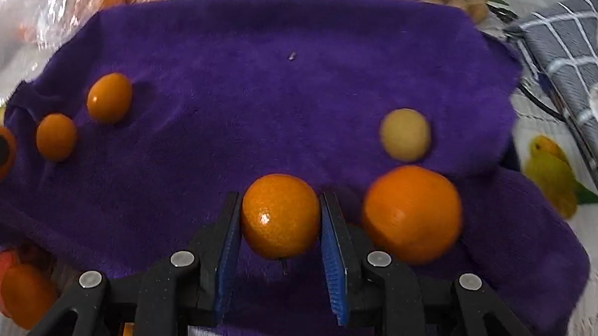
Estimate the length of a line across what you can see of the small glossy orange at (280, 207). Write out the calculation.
Actual size ~ 3.1 cm
Opposite edges: (280, 174), (280, 259)
Size in pixels = 259 - 174 = 85 px
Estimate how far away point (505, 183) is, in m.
0.111
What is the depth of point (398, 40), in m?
0.200
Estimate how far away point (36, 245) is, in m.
0.129
